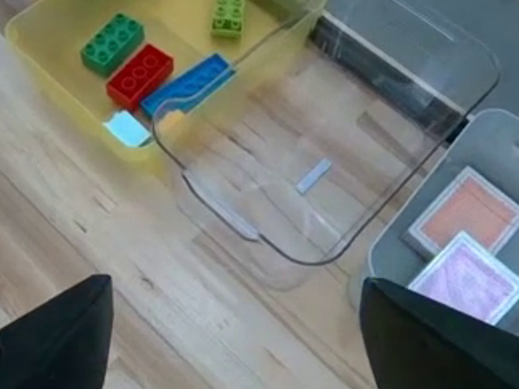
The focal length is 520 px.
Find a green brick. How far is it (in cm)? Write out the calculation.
Position in the image: (116, 39)
Edge pixels: (89, 68), (137, 20)
Size in the image = √((137 - 89)² + (68 - 20)²) = 68 px
Real size ≈ 7.0 cm
Distance = focal length · real size / size in the image = 520 · 7.0 / 68 = 53.5 cm
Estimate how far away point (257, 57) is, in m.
0.467
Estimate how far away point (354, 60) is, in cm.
53.0
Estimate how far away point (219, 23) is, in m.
0.534
